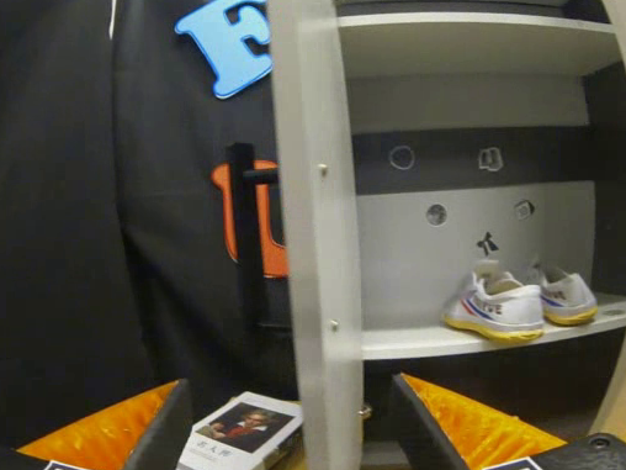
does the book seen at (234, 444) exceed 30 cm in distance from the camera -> yes
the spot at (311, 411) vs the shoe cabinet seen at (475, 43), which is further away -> the shoe cabinet seen at (475, 43)
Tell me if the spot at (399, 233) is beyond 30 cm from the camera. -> yes
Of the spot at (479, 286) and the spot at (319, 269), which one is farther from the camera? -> the spot at (479, 286)
